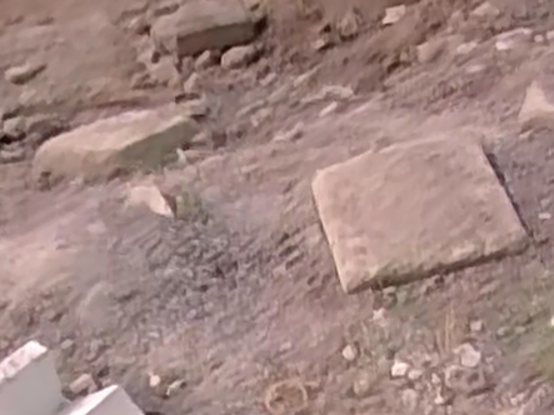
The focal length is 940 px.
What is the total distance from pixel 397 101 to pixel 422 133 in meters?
0.12

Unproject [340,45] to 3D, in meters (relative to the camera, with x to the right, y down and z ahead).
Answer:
(0.123, -0.314, 1.805)

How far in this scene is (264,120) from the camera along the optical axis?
1643 mm

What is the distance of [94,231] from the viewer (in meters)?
1.11

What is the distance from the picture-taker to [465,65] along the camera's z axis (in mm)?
1400

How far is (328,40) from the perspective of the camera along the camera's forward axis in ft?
6.07

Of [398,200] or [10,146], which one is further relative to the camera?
[10,146]

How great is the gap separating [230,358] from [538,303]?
304mm

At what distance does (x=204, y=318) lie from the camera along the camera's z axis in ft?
3.19

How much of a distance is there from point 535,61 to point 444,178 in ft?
1.36

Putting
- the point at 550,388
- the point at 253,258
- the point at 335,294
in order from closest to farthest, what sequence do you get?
the point at 550,388 → the point at 335,294 → the point at 253,258

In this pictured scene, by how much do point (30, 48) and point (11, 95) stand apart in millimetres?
165

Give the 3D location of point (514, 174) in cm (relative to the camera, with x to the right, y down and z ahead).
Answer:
(26.5, -3.6, 102.8)

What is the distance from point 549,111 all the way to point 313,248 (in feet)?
1.18

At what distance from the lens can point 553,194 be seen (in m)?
1.00

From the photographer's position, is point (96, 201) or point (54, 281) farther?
point (96, 201)

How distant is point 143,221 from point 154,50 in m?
0.83

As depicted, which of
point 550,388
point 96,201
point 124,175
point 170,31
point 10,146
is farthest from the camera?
point 170,31

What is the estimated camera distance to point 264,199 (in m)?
1.13

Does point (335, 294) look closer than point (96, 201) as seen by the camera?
Yes

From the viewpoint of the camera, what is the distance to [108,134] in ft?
4.97

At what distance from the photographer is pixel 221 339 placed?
0.93 m

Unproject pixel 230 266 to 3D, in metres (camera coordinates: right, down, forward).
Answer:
(-0.049, 0.064, 1.040)
